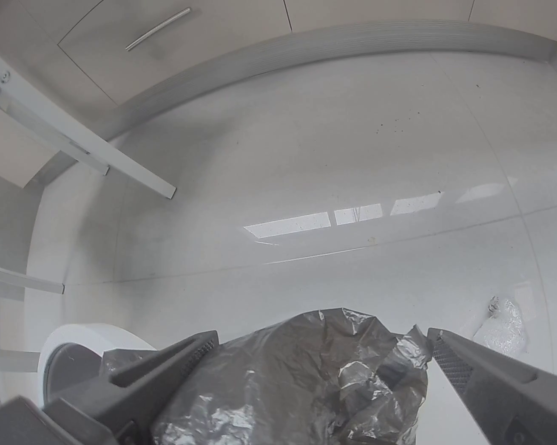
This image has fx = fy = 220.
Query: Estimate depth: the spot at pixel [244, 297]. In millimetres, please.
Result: That's 328 millimetres.
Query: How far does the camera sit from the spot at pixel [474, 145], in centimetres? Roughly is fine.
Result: Close to 28 centimetres.
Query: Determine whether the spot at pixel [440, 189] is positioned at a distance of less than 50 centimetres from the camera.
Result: Yep
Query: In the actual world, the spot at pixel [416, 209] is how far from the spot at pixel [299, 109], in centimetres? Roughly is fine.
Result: That's roughly 30 centimetres.
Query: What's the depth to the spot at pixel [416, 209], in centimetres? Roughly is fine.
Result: Its depth is about 28 centimetres.
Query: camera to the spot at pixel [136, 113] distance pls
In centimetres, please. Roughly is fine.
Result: That's 56 centimetres.
